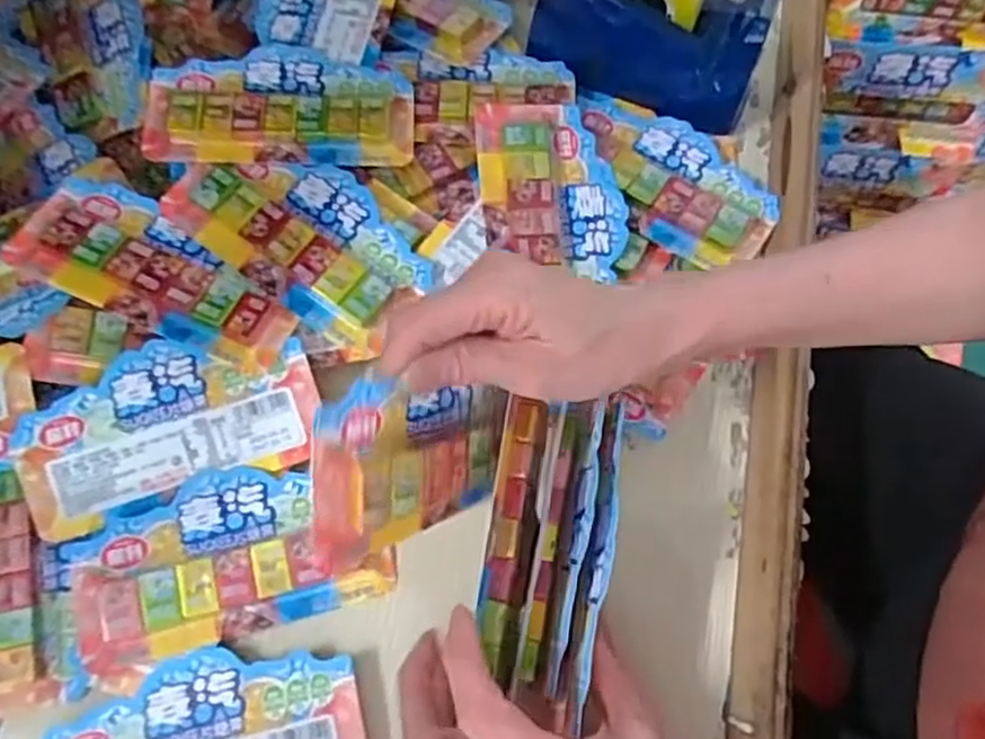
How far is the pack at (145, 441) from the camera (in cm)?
38.5
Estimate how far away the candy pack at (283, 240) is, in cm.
41.5
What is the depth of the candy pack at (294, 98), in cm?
43.5
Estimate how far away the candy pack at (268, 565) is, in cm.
36.9
